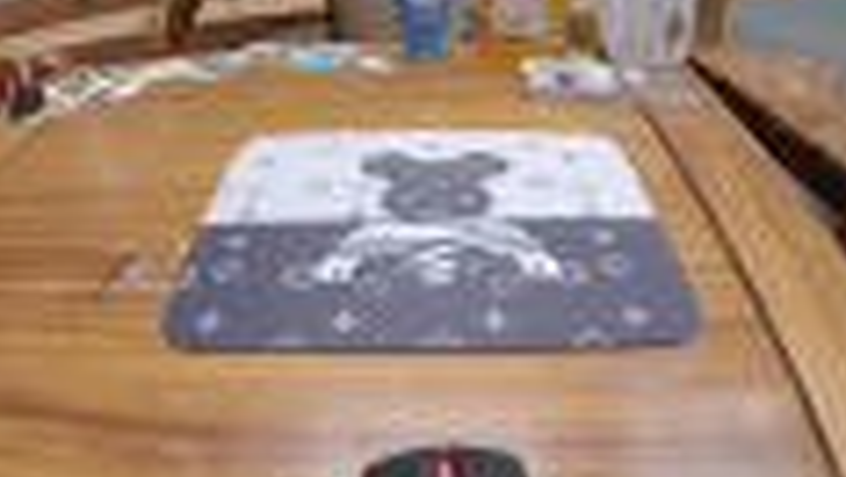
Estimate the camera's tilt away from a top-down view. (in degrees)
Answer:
55
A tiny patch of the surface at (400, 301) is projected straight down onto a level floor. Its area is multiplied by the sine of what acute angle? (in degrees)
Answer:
90
